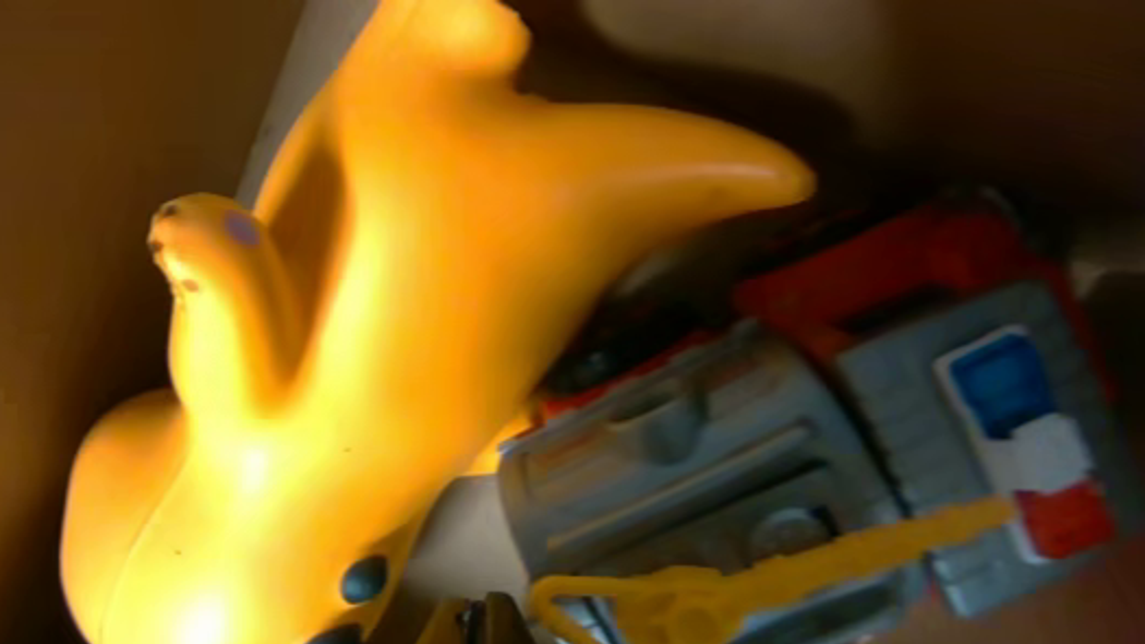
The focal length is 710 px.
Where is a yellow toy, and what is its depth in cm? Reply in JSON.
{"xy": [382, 302], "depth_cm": 10.5}
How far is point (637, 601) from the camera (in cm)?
9.6
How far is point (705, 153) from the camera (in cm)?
10.3
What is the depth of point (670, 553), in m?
0.100
